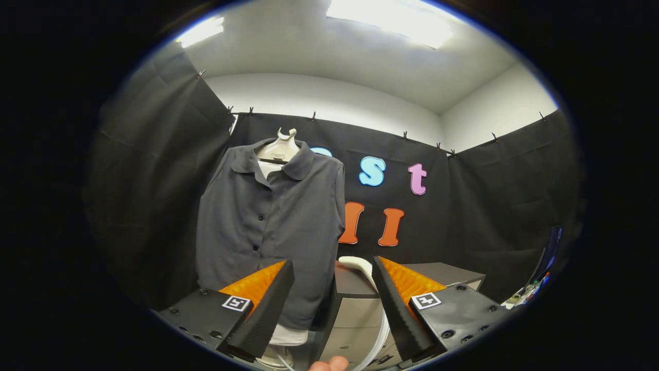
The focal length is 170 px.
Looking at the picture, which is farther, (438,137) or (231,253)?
(438,137)

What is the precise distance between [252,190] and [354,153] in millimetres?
975

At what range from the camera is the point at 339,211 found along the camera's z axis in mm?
446

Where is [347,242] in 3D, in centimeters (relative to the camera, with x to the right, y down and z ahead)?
(9.2, 38.4, 107.9)

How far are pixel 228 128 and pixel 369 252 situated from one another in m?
1.677

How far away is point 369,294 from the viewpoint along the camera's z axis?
1.098 feet

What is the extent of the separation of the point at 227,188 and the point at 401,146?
136.0cm

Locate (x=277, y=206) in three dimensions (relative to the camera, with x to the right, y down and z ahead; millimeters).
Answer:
(-154, 44, 439)

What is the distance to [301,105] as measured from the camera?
1.936m

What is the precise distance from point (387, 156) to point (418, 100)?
1951 millimetres

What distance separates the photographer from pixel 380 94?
2208 millimetres

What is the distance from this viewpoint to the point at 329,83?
83.18 inches

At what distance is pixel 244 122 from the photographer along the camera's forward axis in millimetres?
1295

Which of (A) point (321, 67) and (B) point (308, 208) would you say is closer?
(B) point (308, 208)

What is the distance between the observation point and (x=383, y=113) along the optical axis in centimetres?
210.2

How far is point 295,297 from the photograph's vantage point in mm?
361
